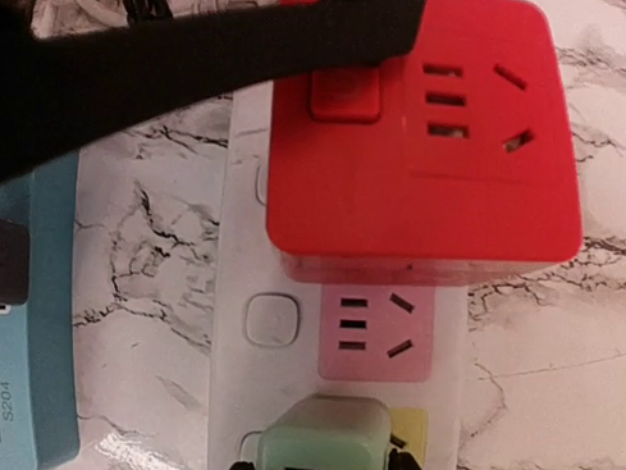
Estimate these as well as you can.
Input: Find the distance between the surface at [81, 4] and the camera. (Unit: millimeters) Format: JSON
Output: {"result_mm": 183}
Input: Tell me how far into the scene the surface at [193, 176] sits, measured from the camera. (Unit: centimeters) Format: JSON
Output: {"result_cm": 16.7}
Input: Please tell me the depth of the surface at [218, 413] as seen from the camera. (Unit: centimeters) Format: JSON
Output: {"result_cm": 12.2}
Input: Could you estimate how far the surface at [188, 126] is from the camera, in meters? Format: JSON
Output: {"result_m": 0.171}
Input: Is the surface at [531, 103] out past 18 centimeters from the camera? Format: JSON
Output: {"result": false}
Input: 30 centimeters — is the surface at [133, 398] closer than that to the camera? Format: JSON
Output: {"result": true}
